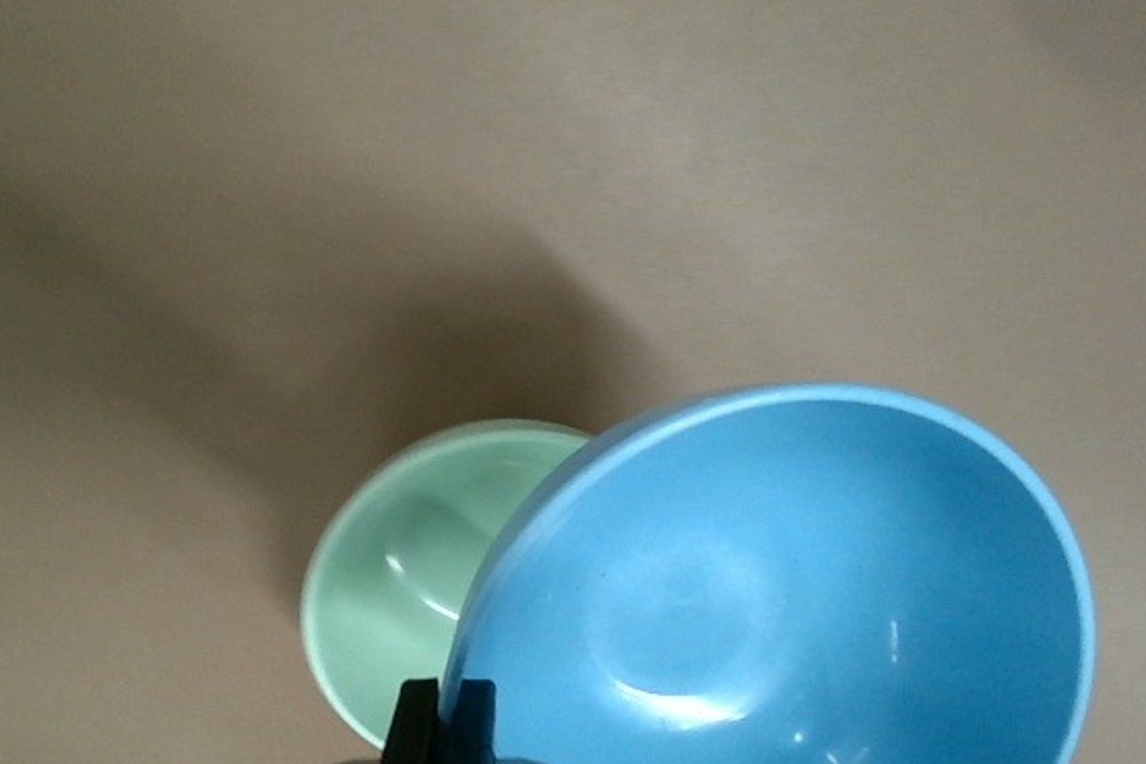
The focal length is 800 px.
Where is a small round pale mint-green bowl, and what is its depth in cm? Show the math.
Location: (397, 558)
Edges: (325, 695), (496, 420)
Size in the image = √((496 − 325)² + (695 − 420)²) = 324 px
True size ≈ 10.7 cm
Distance from the camera = focal length × true size / size in the image = 800 × 10.7 / 324 = 26.4 cm
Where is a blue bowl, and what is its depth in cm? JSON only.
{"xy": [791, 610], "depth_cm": 18.3}
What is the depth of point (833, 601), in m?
0.178
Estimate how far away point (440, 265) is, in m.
0.272
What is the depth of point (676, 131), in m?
0.264
